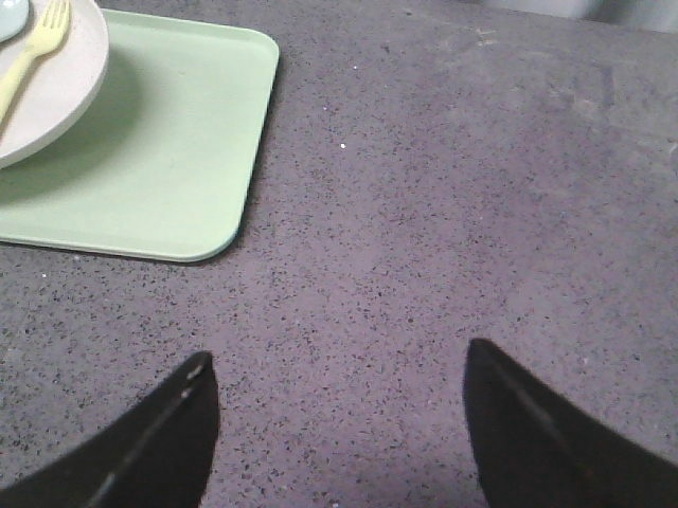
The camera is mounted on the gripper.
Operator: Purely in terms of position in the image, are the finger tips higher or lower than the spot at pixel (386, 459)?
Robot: higher
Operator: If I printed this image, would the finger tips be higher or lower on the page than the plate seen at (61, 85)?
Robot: lower
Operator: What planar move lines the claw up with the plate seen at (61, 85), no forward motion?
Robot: 23.2cm to the left, 4.0cm up
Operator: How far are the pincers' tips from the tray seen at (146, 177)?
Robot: around 32.0cm
